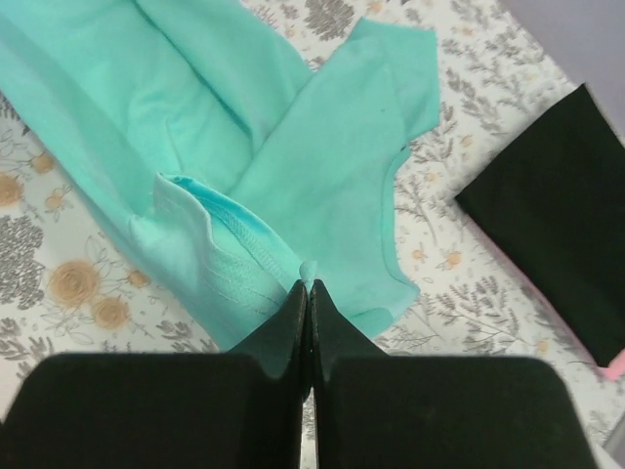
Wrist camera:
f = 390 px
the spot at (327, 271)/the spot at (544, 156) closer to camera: the spot at (327, 271)
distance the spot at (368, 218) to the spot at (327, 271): 69 millimeters
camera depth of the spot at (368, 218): 385 millimeters
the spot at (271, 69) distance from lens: 388 millimeters
